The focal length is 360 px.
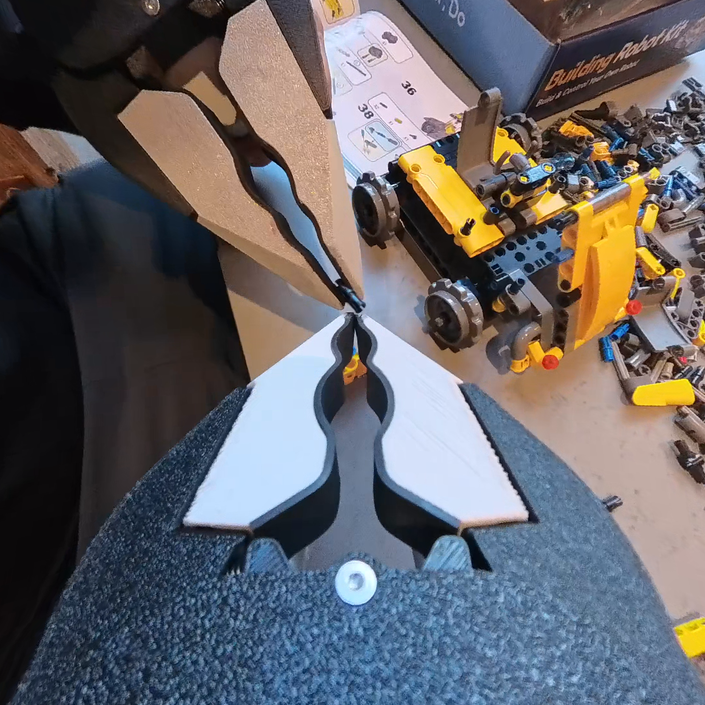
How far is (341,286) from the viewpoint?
0.143m

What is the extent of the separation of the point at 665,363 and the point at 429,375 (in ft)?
0.652

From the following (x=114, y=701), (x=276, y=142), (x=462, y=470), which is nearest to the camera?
(x=114, y=701)

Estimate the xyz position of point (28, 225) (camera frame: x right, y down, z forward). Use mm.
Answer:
(-282, -110, 318)

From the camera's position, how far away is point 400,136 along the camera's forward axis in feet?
0.862

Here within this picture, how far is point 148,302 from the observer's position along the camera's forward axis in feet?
0.955

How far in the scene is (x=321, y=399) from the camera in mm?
93

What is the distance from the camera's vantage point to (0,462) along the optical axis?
0.191m

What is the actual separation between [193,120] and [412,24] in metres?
0.298

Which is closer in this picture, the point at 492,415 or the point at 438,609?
the point at 438,609

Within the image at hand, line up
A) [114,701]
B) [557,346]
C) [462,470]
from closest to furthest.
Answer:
[114,701]
[462,470]
[557,346]

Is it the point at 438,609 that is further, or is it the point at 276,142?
the point at 276,142

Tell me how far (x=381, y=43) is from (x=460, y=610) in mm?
360

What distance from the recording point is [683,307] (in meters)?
0.220

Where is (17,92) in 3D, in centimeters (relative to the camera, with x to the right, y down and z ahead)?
(-20.5, -16.0, 22.5)

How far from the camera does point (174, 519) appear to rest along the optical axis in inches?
2.53

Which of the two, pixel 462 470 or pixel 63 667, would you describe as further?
pixel 462 470

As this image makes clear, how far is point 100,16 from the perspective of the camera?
0.115m

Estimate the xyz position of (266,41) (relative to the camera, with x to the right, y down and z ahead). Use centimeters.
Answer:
(-2.8, -10.3, 11.9)

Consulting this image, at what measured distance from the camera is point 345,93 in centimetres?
26.6

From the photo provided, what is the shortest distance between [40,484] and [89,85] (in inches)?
8.27

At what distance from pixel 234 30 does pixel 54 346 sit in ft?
0.776

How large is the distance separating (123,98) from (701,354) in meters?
0.322
